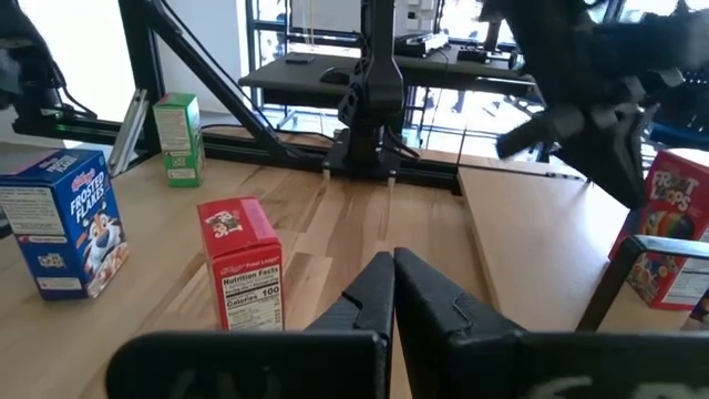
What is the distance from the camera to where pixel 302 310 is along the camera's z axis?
0.34 meters

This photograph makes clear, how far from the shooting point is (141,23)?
53.8cm

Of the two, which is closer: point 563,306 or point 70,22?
point 563,306

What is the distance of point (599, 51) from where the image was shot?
26.2cm

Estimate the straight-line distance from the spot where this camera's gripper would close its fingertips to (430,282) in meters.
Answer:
0.03

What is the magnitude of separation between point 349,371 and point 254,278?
0.21 m

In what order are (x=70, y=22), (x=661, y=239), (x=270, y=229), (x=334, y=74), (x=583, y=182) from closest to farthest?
1. (x=661, y=239)
2. (x=270, y=229)
3. (x=583, y=182)
4. (x=334, y=74)
5. (x=70, y=22)

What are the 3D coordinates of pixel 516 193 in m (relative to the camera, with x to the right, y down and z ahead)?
(0.216, -0.008, 0.499)

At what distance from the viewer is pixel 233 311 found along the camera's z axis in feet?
0.76

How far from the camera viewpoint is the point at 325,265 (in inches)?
15.61

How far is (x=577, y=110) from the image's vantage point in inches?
10.49

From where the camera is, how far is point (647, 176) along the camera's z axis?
1.061 ft

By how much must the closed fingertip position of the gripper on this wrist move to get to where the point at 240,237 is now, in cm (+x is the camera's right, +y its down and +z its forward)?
(-8.6, 0.6, 11.6)

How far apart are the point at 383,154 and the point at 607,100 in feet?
1.25

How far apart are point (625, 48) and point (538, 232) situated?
8.59 inches

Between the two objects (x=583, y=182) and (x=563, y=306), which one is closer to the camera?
(x=563, y=306)

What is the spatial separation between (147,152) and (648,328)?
712mm

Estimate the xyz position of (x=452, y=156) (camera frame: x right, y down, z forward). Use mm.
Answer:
(178, -83, 703)

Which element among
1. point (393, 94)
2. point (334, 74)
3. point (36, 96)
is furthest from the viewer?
point (334, 74)

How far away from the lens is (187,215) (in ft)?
1.52

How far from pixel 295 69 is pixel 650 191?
94.8 centimetres

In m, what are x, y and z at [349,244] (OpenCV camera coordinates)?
(-0.014, 0.054, 0.434)

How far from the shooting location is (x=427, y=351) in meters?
0.07

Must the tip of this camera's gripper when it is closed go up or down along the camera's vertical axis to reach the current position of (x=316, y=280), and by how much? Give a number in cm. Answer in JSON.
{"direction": "down", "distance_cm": 6.6}

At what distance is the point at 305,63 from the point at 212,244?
105.1 centimetres

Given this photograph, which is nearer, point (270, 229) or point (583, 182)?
point (270, 229)

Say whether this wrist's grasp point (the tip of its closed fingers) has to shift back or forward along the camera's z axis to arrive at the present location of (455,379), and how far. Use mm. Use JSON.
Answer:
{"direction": "back", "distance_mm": 54}
